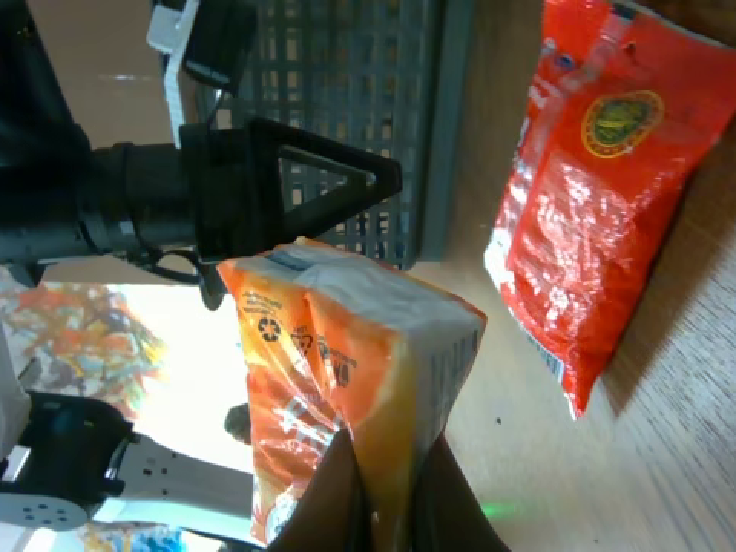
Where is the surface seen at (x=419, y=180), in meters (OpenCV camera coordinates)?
(0.057, -0.106, 0.547)

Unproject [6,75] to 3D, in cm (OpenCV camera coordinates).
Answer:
(-14.6, -8.1, 20.5)

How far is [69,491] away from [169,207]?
27.9cm

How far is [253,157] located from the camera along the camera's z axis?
0.219m

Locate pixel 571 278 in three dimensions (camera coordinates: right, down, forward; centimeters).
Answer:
(8.5, 0.1, 20.4)

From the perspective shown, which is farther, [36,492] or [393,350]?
[36,492]

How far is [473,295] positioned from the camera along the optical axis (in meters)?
0.458

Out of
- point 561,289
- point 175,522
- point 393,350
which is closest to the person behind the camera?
point 393,350

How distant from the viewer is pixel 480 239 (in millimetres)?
437

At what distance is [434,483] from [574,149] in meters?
0.159

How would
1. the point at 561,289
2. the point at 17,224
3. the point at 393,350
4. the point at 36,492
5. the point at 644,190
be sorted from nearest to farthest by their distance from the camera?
the point at 393,350
the point at 644,190
the point at 561,289
the point at 17,224
the point at 36,492

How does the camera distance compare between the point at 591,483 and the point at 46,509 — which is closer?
the point at 591,483

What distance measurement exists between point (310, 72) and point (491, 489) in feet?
1.326

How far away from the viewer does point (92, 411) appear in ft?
1.427

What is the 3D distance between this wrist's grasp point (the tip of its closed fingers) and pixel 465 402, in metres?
0.407

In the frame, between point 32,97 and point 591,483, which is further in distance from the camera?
point 591,483

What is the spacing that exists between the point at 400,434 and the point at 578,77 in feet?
0.584

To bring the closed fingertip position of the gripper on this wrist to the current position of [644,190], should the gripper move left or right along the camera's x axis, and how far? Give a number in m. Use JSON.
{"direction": "right", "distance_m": 0.091}

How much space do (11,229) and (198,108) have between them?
10.5cm

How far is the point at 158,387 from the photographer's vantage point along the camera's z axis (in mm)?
2524

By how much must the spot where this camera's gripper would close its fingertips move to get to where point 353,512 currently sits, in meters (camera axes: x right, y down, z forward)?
(-0.005, -0.001, -0.026)

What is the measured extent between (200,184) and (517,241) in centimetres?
14.9

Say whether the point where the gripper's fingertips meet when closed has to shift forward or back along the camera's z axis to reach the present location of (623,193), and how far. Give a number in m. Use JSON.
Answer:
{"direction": "forward", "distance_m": 0.075}

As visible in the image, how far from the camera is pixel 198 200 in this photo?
0.752 feet

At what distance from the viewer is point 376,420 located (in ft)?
0.256

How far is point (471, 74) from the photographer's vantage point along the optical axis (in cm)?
47.3

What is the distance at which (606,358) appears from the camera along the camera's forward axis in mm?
220
